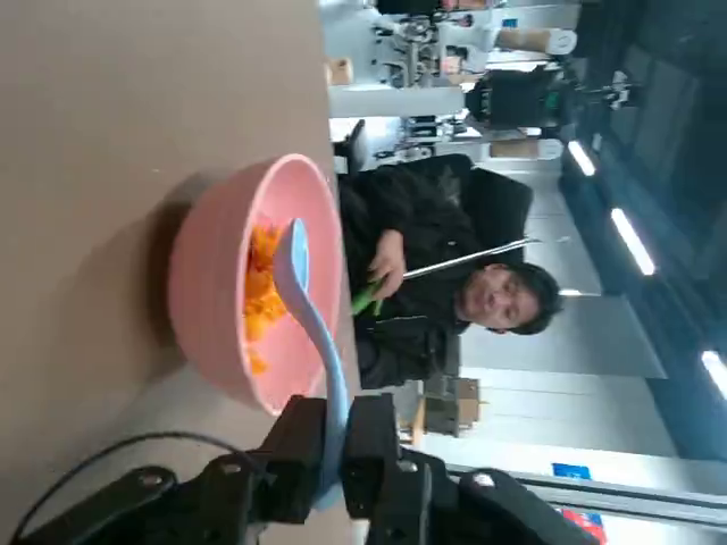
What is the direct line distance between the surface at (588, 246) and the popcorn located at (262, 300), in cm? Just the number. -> 751.4
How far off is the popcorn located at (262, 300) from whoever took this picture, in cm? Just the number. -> 26.1
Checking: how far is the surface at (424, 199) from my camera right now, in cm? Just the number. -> 117.3
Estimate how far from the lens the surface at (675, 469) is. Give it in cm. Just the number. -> 359.8
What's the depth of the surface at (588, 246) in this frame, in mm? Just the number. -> 6867
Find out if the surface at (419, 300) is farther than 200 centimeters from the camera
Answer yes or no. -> no
